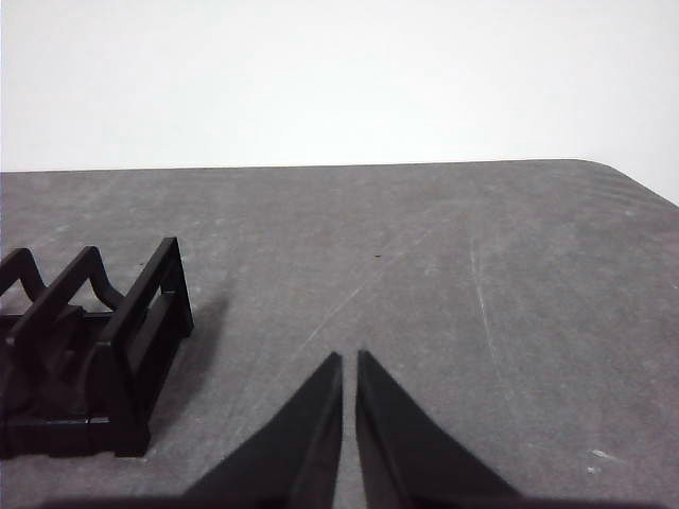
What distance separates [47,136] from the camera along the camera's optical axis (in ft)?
2.251

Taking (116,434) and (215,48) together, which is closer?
(116,434)

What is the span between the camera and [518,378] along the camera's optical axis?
1.049 ft

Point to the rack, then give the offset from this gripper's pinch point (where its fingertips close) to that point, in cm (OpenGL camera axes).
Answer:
(97,360), offset (-12.2, -2.2, -10.9)

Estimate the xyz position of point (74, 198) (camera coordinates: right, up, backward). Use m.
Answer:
(-0.344, 0.068, -0.606)

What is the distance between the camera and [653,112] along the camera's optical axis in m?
0.705

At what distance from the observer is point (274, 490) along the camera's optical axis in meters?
0.067

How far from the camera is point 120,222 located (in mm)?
543

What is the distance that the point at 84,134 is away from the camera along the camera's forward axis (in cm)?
68.8

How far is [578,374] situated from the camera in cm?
32.2

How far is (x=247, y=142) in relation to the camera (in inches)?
27.64

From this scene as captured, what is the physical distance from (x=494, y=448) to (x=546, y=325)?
0.135 metres

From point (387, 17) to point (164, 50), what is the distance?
0.300 m

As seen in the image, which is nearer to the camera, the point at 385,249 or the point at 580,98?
the point at 385,249

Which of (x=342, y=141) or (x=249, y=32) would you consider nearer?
(x=249, y=32)

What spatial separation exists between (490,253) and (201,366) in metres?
0.293

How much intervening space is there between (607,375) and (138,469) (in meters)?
0.295

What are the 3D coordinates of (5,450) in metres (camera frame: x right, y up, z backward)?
(-0.188, -0.108, -0.261)
